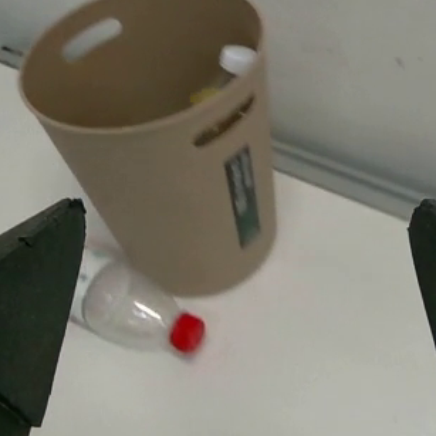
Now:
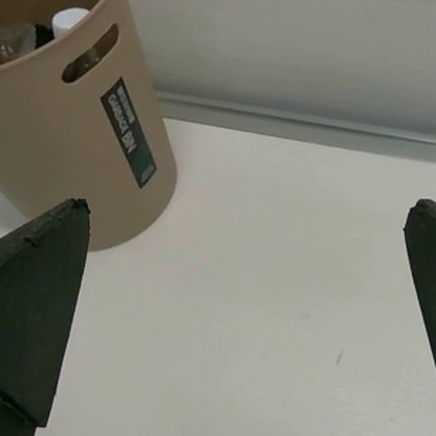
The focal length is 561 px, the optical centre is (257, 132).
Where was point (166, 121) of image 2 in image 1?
[276, 175]
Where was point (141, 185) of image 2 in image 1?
[243, 246]
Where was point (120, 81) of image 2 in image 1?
[245, 147]
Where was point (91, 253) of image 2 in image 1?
[181, 300]
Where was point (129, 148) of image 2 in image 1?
[240, 211]
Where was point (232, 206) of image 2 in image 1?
[329, 280]
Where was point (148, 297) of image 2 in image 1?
[232, 361]
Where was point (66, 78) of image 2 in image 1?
[196, 140]
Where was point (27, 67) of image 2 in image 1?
[164, 129]
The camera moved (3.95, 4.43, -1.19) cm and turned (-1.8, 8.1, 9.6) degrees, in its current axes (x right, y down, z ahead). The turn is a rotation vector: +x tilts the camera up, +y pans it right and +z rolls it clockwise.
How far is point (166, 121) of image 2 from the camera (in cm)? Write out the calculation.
In image 1: (276, 175)
Lens distortion: small
Without the rotation = (276, 175) rotated by (1.8, -8.1, -9.6) degrees = (202, 160)
Disparity in y = 160 − 121 = 39 px
Pixels from centre = 160 − 132 = 28 px
Depth = (focal length × move down − pixels from centre × move ahead) / disparity = (561 × 4.43 − 28 × (-1.19)) / 39 = (2485.23 − (-33.32)) / 39 = 2518.55 / 39 = 64.6 cm
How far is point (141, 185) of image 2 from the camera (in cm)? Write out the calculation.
In image 1: (243, 246)
Lens distortion: small
Without the rotation = (243, 246) rotated by (1.8, -8.1, -9.6) degrees = (182, 236)
Disparity in y = 236 − 185 = 51 px
Pixels from centre = 236 − 132 = 104 px
Depth = (focal length × move down − pixels from centre × move ahead) / disparity = (561 × 4.43 − 104 × (-1.19)) / 51 = (2485.23 − (-123.76)) / 51 = 2608.99 / 51 = 51.2 cm
